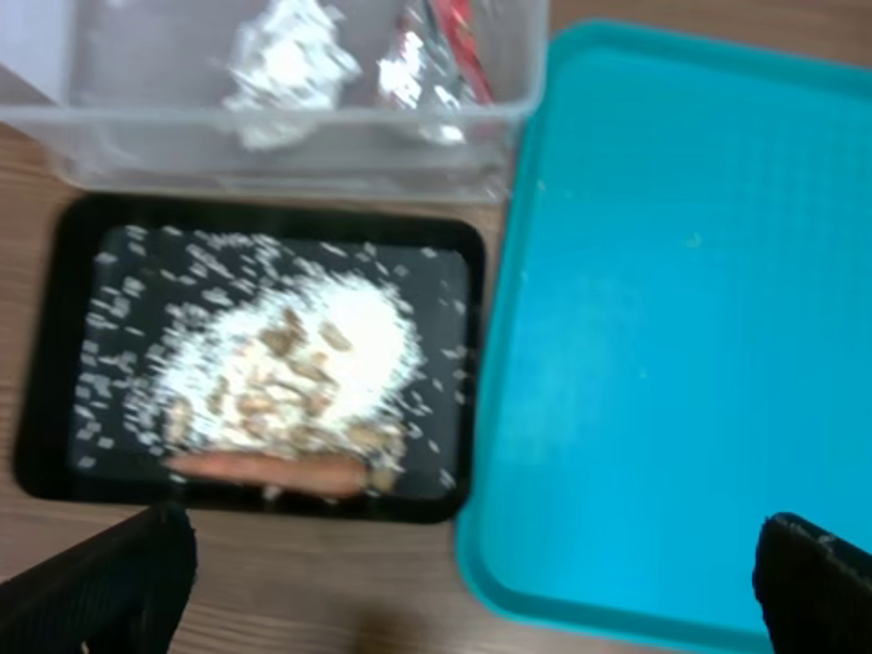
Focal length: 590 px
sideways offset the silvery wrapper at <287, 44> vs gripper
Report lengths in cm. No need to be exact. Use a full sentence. With respect to the gripper tips, the lateral displacement of the silvery wrapper at <287, 44> is 12 cm to the left.
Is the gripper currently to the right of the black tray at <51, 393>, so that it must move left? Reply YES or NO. YES
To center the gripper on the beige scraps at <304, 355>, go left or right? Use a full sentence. From the hand's current position, the beige scraps at <304, 355> is to the left.
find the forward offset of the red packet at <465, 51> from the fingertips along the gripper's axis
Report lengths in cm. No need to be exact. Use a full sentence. The along-axis distance from the fingertips to the red packet at <465, 51> works out to 37 cm.
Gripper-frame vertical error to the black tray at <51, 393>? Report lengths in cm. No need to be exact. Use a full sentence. The gripper's vertical error to the black tray at <51, 393>, expressed in its own frame, is 12 cm down.
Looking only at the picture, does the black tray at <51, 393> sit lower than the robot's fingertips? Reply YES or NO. NO.
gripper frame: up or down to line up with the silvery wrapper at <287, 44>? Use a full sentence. For pointing at the silvery wrapper at <287, 44>, the required vertical shift in the tool frame is up.
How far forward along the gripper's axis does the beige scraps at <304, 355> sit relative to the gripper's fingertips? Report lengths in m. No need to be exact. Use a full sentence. The along-axis distance from the fingertips to the beige scraps at <304, 355> works out to 0.27 m.
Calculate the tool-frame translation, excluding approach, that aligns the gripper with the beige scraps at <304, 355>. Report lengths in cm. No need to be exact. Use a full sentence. The alignment correction needed for the beige scraps at <304, 355> in the gripper frame is 11 cm to the left and 11 cm down.
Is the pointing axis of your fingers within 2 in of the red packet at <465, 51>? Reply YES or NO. NO
